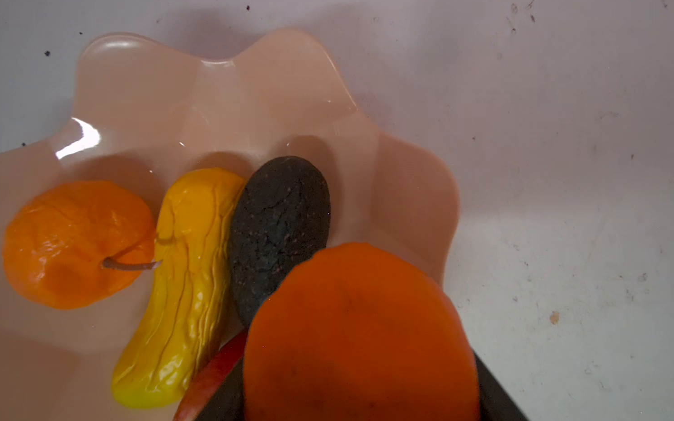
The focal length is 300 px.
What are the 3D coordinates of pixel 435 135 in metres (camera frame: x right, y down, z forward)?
(0.069, -0.049, 0.204)

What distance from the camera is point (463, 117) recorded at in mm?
203

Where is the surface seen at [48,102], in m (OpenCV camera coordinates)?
(-0.208, -0.074, 0.229)

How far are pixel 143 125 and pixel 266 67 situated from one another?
0.278 ft

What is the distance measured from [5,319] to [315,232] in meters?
0.17

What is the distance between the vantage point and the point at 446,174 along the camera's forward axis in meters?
0.14

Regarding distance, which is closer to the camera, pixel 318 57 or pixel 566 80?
pixel 318 57

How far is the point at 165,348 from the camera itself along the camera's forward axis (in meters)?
0.16

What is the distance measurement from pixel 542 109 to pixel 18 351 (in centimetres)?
34.4

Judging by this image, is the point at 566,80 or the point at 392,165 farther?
the point at 566,80

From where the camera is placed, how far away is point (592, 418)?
0.619ft

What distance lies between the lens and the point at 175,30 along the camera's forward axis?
224mm

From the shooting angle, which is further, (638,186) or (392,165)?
(638,186)

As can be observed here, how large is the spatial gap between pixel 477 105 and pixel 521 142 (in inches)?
1.52

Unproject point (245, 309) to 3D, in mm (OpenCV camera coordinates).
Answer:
(-46, 47, 165)

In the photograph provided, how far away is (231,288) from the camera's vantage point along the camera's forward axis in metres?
0.17

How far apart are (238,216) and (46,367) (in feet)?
0.44

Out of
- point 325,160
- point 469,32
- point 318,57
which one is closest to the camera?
point 318,57

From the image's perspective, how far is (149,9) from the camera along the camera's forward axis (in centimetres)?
22.7

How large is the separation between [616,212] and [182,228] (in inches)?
10.60

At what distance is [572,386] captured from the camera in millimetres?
190

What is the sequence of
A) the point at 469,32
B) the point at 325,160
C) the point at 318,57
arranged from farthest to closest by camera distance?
the point at 469,32
the point at 325,160
the point at 318,57

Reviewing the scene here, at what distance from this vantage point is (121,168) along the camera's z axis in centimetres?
19.2
